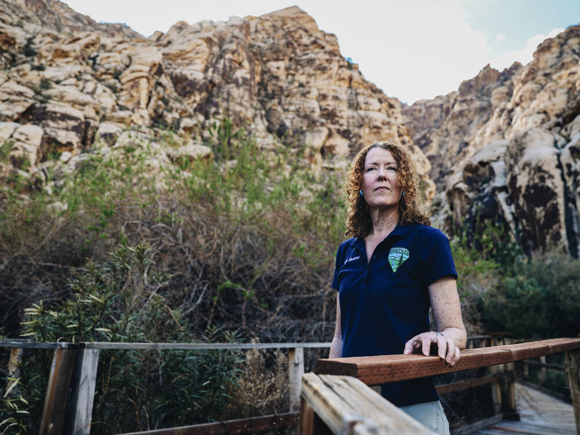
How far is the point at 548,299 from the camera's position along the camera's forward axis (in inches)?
379

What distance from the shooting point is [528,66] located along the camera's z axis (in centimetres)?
4807

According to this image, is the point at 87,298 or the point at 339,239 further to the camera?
the point at 339,239

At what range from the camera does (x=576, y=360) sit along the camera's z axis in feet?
7.40

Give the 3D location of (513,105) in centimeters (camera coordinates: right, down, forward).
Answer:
(2816, -1417, 4473)

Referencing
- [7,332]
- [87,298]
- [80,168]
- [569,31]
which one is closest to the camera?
[87,298]

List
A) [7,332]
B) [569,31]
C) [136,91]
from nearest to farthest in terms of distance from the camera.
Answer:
[7,332] → [136,91] → [569,31]

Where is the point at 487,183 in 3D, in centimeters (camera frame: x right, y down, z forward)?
(1264, -216, 2272)

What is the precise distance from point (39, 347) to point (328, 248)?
427 cm

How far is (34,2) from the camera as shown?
42121 millimetres

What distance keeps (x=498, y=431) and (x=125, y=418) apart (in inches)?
194

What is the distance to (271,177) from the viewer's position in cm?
676

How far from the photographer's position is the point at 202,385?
10.9 ft

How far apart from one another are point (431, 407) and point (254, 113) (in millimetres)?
34596

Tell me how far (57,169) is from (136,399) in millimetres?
6992

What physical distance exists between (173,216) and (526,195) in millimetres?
20573

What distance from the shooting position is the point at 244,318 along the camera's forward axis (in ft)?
16.2

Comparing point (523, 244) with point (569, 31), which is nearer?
point (523, 244)

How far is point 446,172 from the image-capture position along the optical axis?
48975mm

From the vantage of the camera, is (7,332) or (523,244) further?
(523,244)

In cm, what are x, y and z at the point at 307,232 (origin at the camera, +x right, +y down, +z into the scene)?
(30, 26, 617)

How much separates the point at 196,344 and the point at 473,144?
55.0 meters

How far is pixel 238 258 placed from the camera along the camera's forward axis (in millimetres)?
5475
